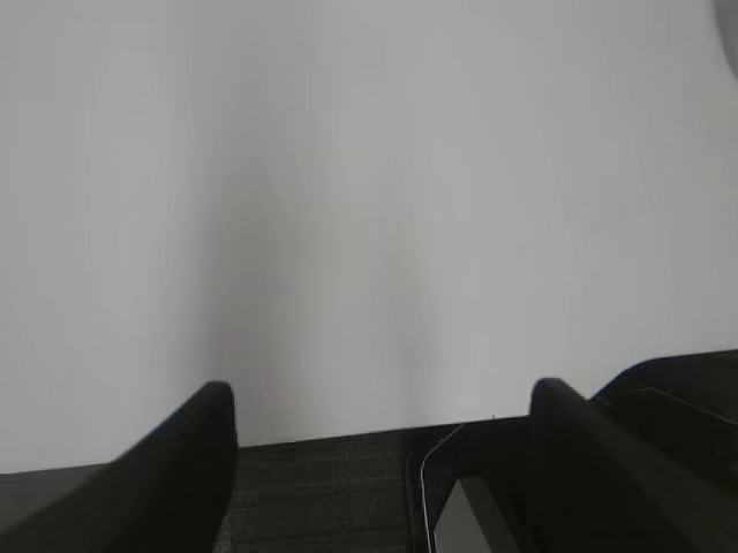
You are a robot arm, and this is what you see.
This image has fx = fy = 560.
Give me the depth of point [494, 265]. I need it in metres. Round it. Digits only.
0.36
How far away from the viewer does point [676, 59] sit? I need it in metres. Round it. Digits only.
0.37
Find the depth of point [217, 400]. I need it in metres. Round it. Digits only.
0.11
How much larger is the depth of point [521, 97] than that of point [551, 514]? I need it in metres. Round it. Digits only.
0.26
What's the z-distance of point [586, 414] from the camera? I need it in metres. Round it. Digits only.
0.10
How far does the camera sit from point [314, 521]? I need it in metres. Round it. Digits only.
1.12
